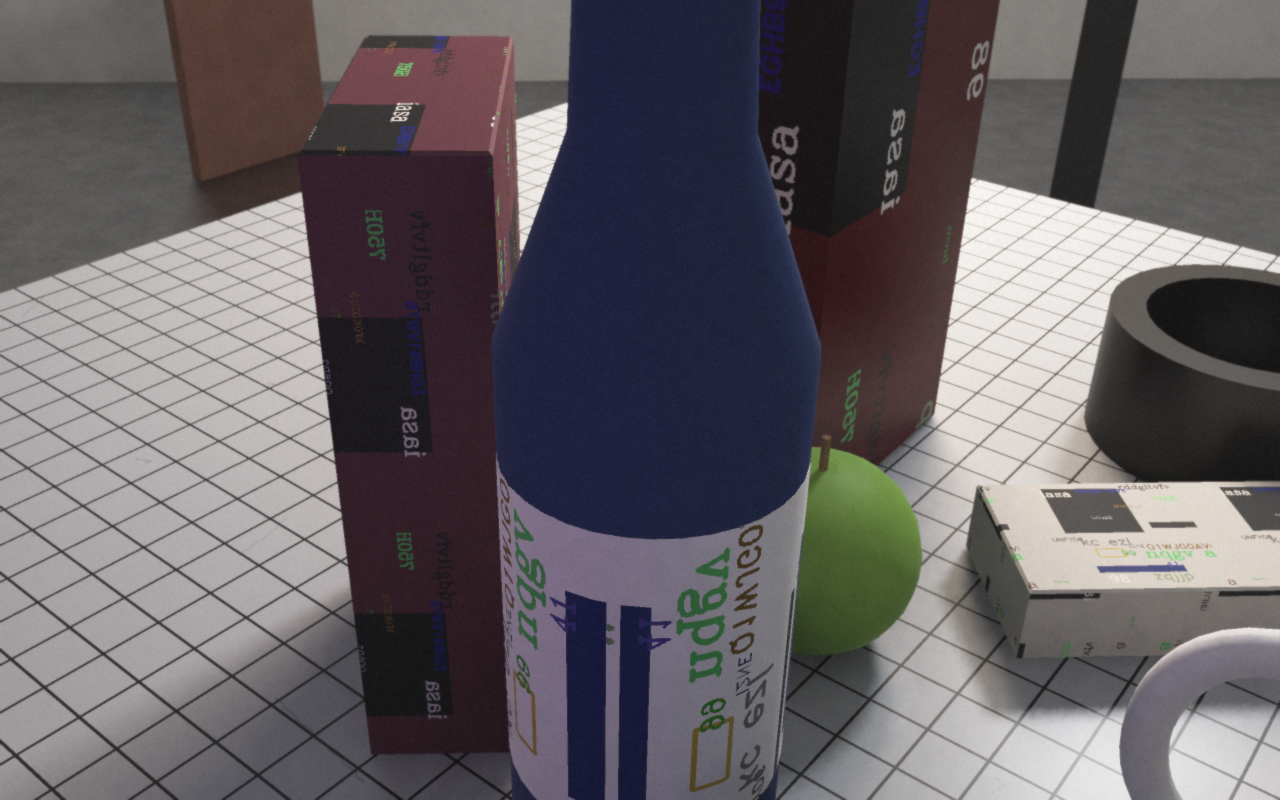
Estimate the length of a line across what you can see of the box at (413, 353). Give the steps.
Physical size ≈ 18.2 cm
Edge pixels: (403, 35), (426, 753)
Apparent size = √((426 − 403)² + (753 − 35)²) = 718 px
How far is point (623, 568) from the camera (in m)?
0.220
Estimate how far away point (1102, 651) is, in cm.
36.1
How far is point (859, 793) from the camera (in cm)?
31.8
